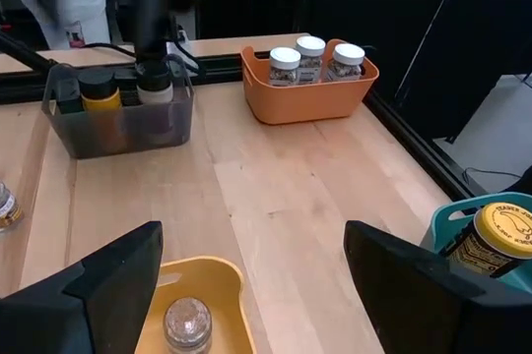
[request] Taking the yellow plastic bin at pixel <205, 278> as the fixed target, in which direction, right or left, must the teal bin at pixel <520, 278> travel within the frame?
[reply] left
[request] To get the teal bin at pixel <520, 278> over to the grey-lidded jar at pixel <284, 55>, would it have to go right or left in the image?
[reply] left
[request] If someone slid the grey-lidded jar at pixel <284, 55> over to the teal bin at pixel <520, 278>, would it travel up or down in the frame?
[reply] down
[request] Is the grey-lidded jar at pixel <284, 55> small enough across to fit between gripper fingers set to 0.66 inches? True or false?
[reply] false
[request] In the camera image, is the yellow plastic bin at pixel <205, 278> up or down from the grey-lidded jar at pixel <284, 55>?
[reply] down
